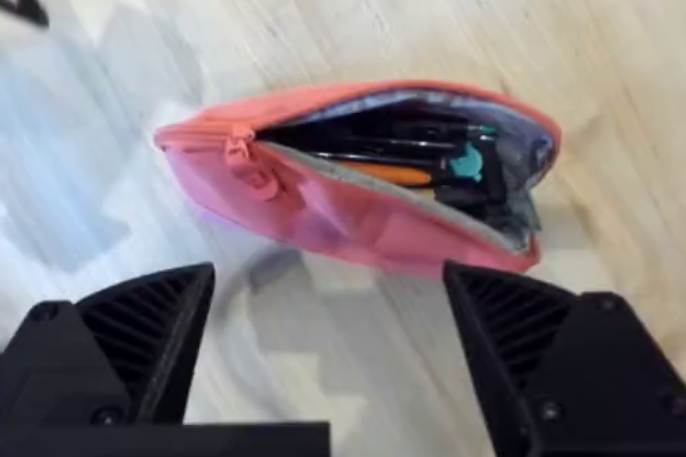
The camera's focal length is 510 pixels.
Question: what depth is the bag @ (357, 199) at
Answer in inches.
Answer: 10.8 in.

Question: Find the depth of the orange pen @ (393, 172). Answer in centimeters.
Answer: 29.7 cm.

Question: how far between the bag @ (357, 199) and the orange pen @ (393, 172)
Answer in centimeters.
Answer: 3.8 cm.

